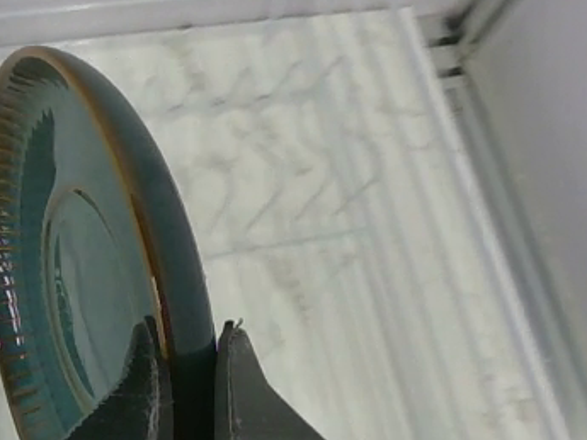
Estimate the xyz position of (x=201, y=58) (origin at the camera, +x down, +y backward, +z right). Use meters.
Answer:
(-0.119, -0.492, -0.068)

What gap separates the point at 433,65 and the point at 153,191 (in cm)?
48.4

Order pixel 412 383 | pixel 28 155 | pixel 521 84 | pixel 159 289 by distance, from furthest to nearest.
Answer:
pixel 521 84, pixel 412 383, pixel 28 155, pixel 159 289

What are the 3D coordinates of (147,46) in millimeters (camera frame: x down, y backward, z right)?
(-127, -485, -108)

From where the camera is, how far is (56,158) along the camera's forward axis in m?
0.186

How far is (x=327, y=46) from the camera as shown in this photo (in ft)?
1.719

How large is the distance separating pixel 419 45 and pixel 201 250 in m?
0.249

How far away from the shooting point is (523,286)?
506 millimetres

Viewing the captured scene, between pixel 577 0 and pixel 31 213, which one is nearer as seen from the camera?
pixel 31 213

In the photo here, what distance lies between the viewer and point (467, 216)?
0.497m

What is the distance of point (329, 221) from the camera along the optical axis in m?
0.468

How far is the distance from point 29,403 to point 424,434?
284mm

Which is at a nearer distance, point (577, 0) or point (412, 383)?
point (412, 383)

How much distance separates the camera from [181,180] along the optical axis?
1.482 feet

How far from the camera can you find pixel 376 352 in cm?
44.0

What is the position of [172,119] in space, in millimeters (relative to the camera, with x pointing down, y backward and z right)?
(-71, -468, -86)

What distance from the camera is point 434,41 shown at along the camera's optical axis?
0.576 m

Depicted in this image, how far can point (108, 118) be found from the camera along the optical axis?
0.127 m

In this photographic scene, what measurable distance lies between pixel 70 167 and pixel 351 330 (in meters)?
0.293

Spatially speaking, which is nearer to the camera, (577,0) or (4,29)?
(4,29)

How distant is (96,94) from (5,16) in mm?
352

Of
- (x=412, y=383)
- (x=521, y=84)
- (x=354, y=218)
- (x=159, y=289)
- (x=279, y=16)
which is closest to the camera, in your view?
(x=159, y=289)

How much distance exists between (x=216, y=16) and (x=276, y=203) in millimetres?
150
